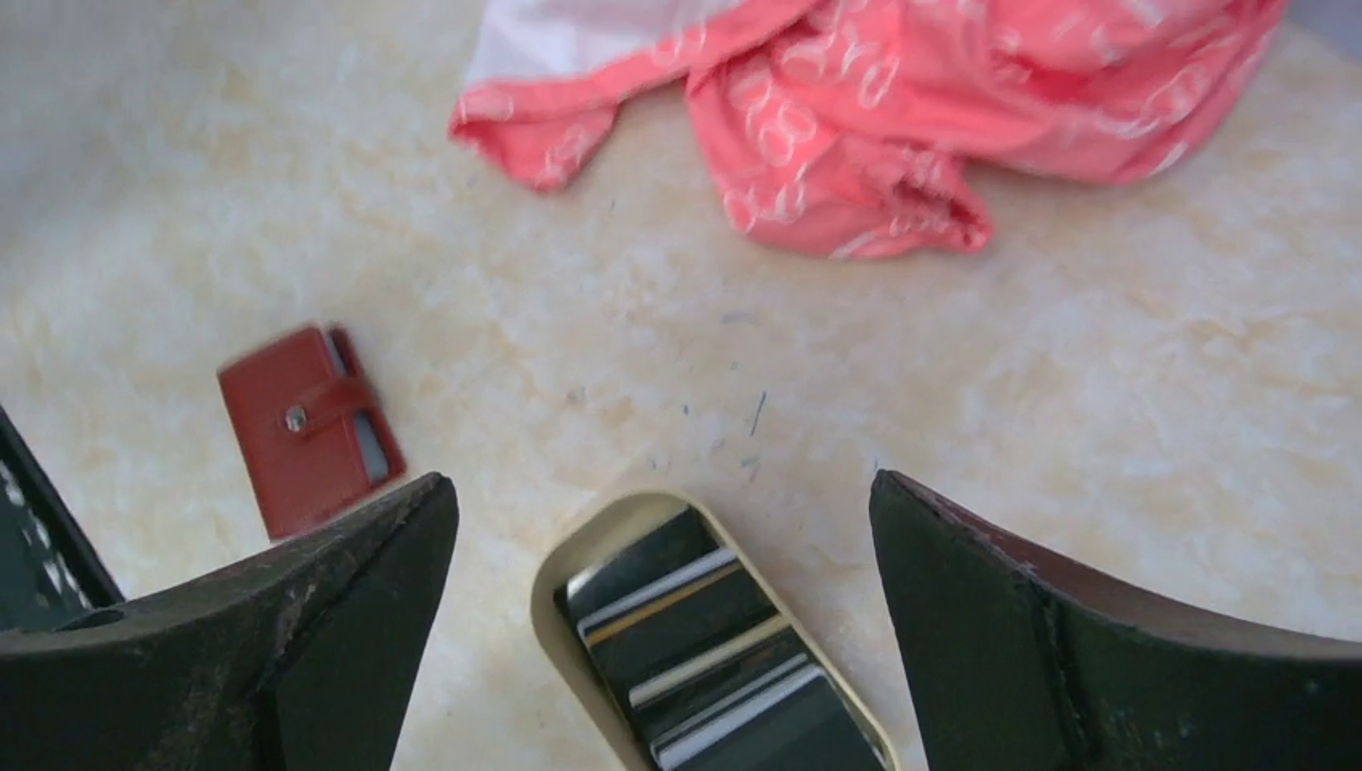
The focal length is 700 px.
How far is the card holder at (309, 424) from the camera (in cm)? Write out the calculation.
Actual span ≈ 7.7 cm
Opposite edges: (242, 457), (374, 398)
Apparent span = √((374 − 242)² + (457 − 398)²) = 145 px
Depth = focal length × actual span ÷ apparent span = 700 × 7.7 ÷ 145 = 37.2 cm
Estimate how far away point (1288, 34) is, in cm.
38.8
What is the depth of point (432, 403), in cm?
39.8
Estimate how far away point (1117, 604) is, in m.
0.081
